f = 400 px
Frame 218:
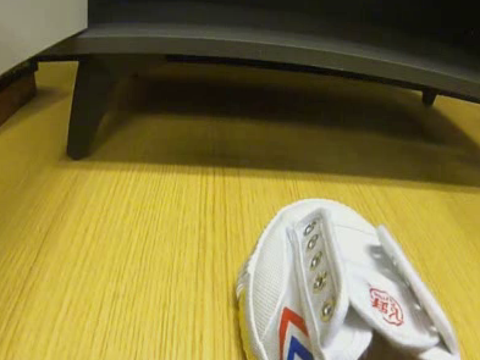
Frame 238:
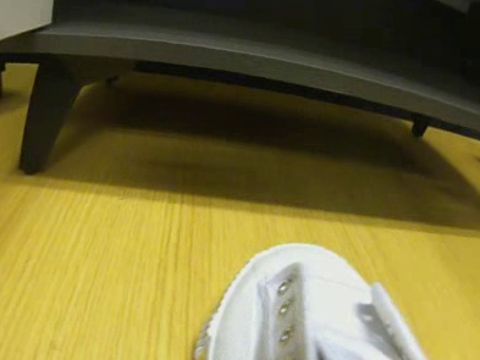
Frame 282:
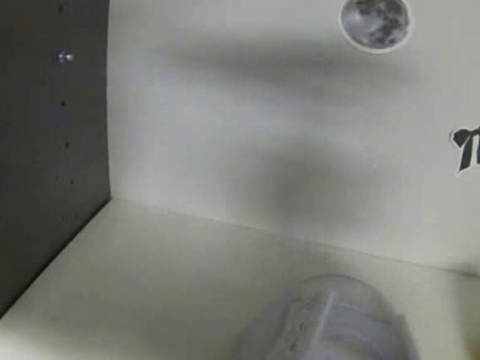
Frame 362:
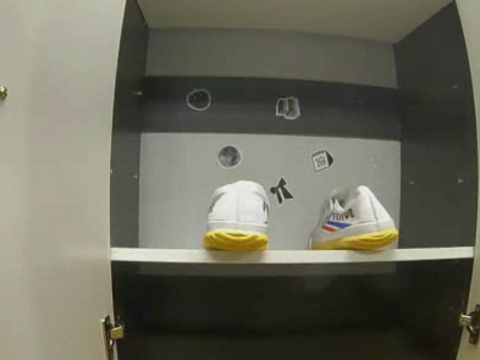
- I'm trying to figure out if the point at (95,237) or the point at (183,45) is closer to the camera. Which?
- the point at (95,237)
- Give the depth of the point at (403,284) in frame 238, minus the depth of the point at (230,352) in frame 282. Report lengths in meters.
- 0.062m
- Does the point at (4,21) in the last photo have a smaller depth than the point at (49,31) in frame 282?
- no
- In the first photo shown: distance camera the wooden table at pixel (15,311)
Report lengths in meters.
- 0.189m
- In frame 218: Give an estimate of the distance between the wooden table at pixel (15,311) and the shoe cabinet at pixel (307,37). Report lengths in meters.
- 0.308m
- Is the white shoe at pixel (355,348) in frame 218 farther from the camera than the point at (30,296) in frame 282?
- no
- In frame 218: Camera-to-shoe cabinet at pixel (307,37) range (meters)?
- 0.299m
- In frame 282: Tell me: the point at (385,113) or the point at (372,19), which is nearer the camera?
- the point at (372,19)
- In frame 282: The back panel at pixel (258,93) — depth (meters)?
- 0.233m
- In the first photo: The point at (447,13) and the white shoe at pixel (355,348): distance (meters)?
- 0.555m
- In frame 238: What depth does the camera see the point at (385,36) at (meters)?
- 0.453m
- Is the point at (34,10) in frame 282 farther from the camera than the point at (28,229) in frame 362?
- no
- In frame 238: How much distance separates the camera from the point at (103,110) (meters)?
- 0.394m
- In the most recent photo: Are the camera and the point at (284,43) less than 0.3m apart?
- no
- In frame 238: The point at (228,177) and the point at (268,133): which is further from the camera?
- the point at (268,133)
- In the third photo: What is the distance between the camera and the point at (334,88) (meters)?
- 0.222m
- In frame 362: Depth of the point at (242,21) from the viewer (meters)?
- 0.654m
